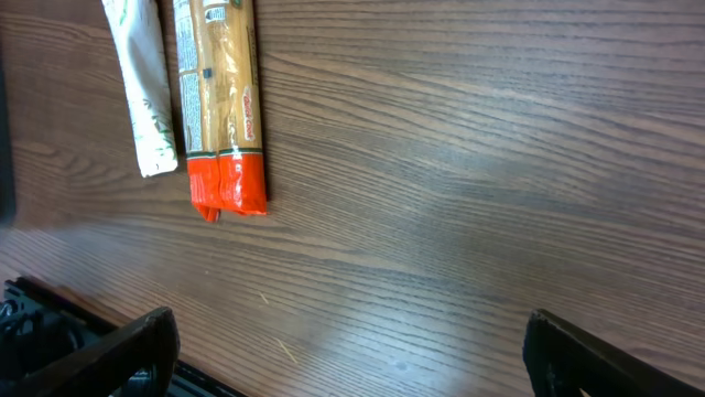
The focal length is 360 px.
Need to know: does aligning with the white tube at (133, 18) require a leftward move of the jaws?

yep

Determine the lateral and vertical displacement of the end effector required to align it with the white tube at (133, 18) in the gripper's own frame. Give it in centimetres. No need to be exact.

Go 22 centimetres to the left and 9 centimetres up.

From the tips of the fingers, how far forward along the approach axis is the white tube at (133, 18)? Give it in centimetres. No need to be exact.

Something like 32 centimetres.

